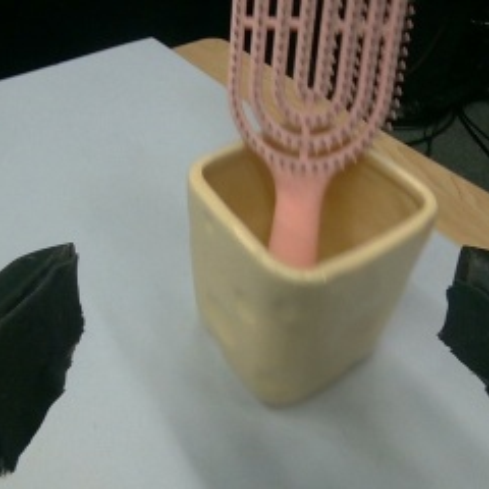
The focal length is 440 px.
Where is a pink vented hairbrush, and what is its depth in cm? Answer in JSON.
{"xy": [308, 115], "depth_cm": 19.0}
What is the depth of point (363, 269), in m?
0.161
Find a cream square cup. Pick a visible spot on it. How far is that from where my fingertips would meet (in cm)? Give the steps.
Where the fingertips would meet: at (252, 278), depth ≈ 11.2 cm
Cream square cup: at (294, 320), depth ≈ 16.5 cm
Ahead = object depth − fingertip depth = 16.5 − 11.2 = 5.3 cm
Right of the fingertips ≈ 2.0 cm
Down from the fingertips ≈ 2.0 cm
Total distance = √(ahead² + right² + down²) = √(5.3² + 2.0² + 2.0²) = 6.0 cm
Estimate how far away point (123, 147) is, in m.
0.388
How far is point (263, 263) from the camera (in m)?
0.155
